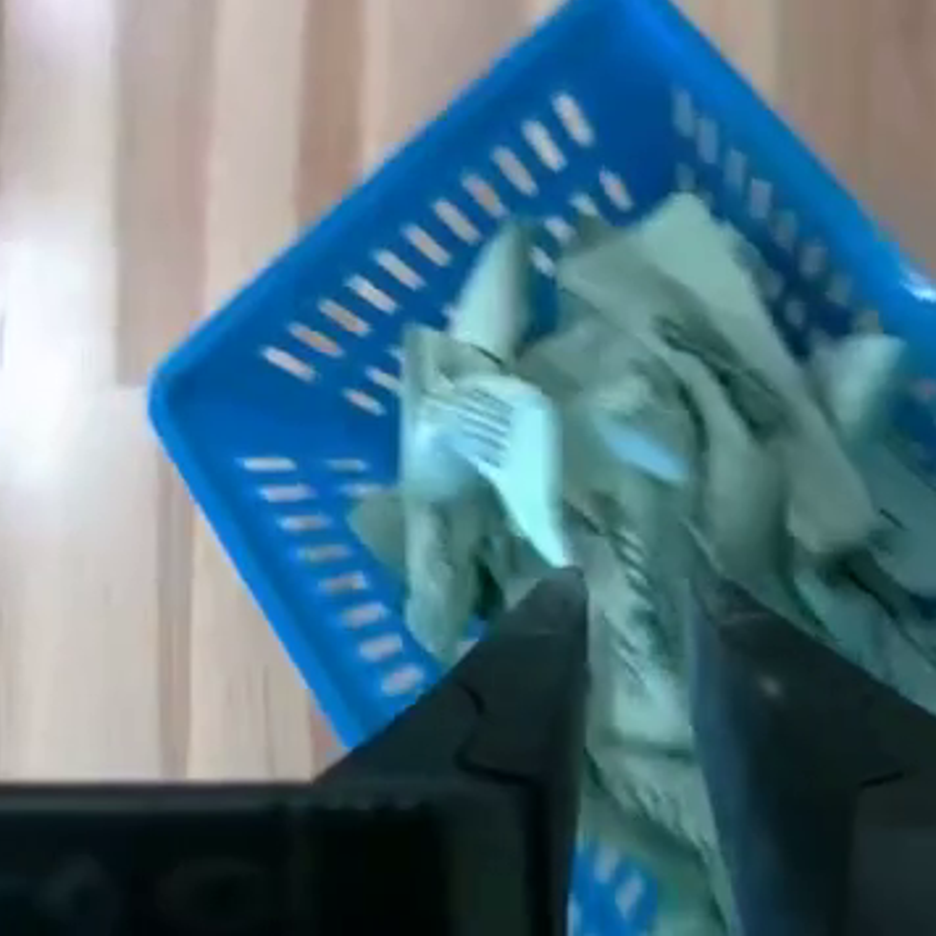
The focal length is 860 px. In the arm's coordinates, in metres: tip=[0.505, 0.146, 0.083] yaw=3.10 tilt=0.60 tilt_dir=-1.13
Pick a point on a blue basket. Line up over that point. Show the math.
Blue basket: at (248, 385)
Going straight down, the gripper lands at: (671, 619)
Offset right in the picture ≈ -0.078 m
Offset up in the picture ≈ 0.043 m
Picture right, in the arm's axes = (cos(yaw), sin(yaw)) = (cos(3.10), sin(3.10)) = (-0.999, 0.042)
Picture up, in the arm's axes = (-sin(yaw), cos(yaw)) = (-0.042, -0.999)
Move = offset right × picture right + offset up × picture up = -0.078 × (-0.999, 0.042) + 0.043 × (-0.042, -0.999) = (0.076, -0.046) m
Target = tip + move = (0.505, 0.146) + (0.076, -0.046) = (0.581, 0.100) m
Length of the move = √(0.076² + (-0.046)²) = 0.089 m
Lined up before moving (within 0.02 m)? 0.089 ≥ 0.02, so no
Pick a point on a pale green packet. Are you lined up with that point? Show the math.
Pale green packet: at (637, 753)
Going straight down, the gripper lands at: (671, 619)
Offset right in the picture ≈ -0.008 m
Offset up in the picture ≈ -0.020 m
Picture right, in the arm's axes = (cos(yaw), sin(yaw)) = (cos(3.10), sin(3.10)) = (-0.999, 0.042)
Picture up, in the arm's axes = (-sin(yaw), cos(yaw)) = (-0.042, -0.999)
Move = offset right × picture right + offset up × picture up = -0.008 × (-0.999, 0.042) + (-0.020) × (-0.042, -0.999) = (0.009, 0.020) m
Target = tip + move = (0.505, 0.146) + (0.009, 0.020) = (0.514, 0.166) m
Length of the move = √(0.009² + 0.020²) = 0.022 m
Lined up (within 0.02 m)? 0.022 ≥ 0.02, so no
